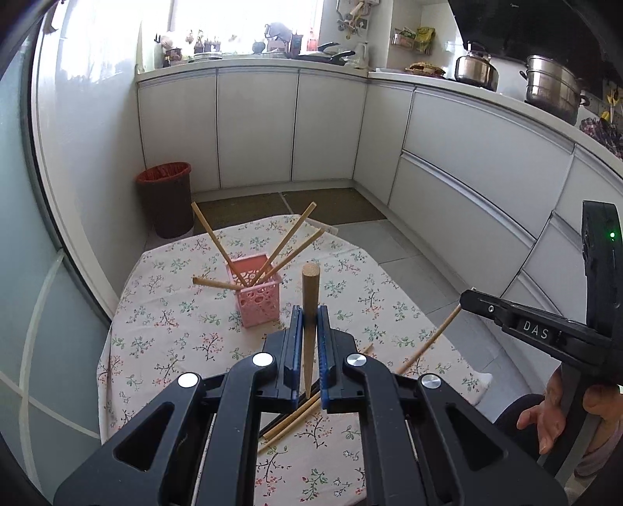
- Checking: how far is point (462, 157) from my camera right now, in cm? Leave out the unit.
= 69.9
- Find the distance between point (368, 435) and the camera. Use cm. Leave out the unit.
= 5.0
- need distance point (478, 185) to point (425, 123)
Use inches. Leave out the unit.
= 14.2
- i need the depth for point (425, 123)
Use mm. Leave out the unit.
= 816
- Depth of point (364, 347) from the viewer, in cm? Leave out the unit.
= 39.3
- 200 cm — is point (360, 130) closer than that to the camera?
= Yes.
